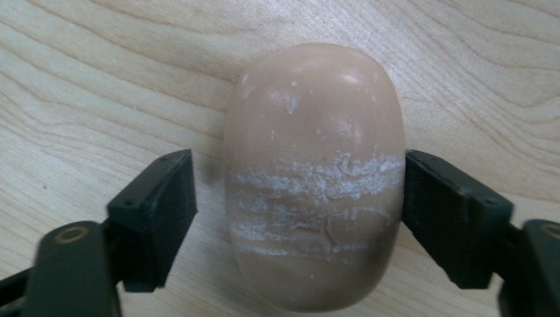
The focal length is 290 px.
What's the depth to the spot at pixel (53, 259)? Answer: Close to 55 mm.
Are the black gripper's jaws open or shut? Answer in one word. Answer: Open
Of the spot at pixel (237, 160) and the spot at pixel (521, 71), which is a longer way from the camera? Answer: The spot at pixel (521, 71) is further.
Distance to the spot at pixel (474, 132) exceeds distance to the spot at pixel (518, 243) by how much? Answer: 43 mm.
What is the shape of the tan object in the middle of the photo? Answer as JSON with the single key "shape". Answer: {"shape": "oval"}
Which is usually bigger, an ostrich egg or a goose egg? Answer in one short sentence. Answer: An ostrich egg is usually bigger than a goose egg.
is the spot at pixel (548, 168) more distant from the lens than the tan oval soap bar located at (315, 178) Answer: Yes
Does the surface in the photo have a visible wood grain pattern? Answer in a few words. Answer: Yes, it does.
